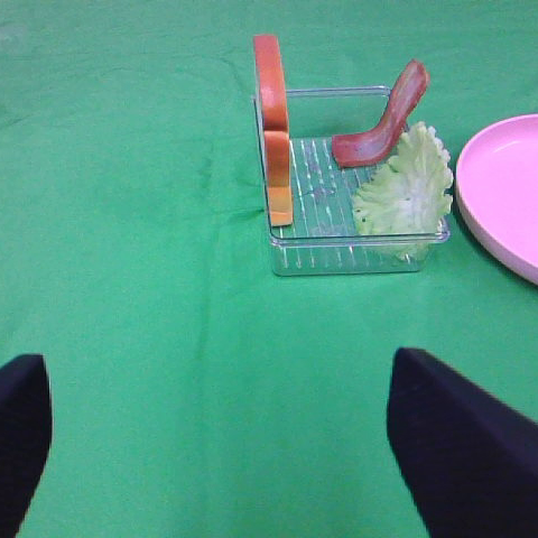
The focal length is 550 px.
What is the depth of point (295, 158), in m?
0.53
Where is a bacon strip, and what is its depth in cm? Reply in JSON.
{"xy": [382, 128], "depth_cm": 52.8}
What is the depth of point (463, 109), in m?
0.58
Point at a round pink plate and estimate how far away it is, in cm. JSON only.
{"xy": [522, 191], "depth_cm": 48.8}
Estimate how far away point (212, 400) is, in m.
0.38
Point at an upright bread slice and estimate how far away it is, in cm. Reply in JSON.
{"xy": [275, 135], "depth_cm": 40.2}
